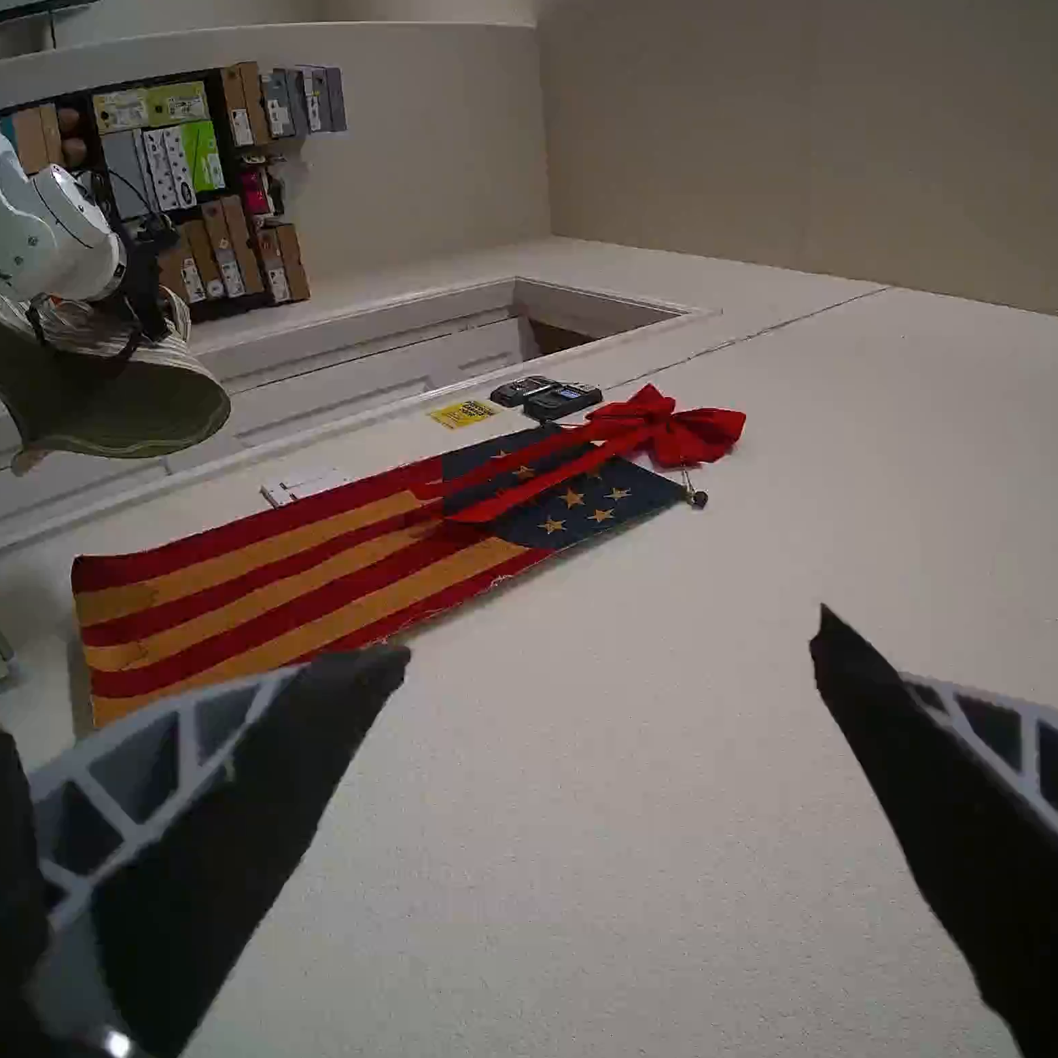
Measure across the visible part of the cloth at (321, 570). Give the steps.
Real size ~ 72.6 cm
Edge pixels: (82, 644), (648, 470)
Size in the image = sqrt((648 - 82)**2 + (644 - 470)**2) = 592 px
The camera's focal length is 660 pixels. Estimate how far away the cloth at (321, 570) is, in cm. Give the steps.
Depth = focal length * real size / size in the image = 660 * 72.6 / 592 = 80.9 cm
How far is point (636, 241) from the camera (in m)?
2.66
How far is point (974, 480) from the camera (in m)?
0.90
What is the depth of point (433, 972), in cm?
38.5
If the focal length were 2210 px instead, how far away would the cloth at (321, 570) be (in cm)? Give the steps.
Depth = focal length * real size / size in the image = 2210 * 72.6 / 592 = 271.0 cm
